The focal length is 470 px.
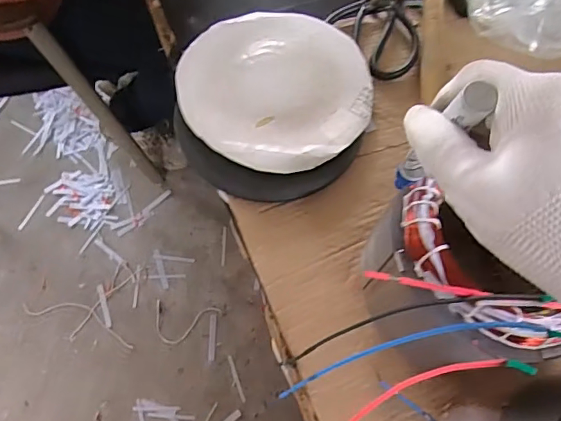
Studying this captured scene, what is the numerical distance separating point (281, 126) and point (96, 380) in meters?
0.949

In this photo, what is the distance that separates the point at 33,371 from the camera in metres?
1.162

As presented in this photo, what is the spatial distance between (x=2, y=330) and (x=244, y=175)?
1056mm

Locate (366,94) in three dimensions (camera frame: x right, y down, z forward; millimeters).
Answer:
(94, -127, 515)

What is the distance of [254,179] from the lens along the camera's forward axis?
1.537 feet

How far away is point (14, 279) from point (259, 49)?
1.078 m

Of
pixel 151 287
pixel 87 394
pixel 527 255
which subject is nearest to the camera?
pixel 527 255

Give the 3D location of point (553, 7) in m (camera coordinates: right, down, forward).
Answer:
(0.310, -0.230, 0.537)

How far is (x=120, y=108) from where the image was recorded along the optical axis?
48.94 inches

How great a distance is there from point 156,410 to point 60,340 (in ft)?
1.007

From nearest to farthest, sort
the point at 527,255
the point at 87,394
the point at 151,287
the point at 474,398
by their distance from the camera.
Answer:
the point at 527,255 → the point at 474,398 → the point at 87,394 → the point at 151,287

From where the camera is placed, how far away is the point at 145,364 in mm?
1164

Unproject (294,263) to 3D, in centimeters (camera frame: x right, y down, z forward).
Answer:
(1.4, 5.1, 45.3)

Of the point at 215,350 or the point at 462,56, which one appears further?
the point at 215,350

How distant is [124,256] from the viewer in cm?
128.9

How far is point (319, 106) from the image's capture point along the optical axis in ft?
1.663

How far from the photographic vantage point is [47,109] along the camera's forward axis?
1.489 meters

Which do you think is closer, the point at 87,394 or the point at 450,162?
the point at 450,162

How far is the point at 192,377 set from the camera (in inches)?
45.56

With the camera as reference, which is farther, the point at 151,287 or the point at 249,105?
the point at 151,287

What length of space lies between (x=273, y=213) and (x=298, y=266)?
0.197 feet

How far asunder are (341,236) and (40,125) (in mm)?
1330

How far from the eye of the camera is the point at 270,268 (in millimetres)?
449
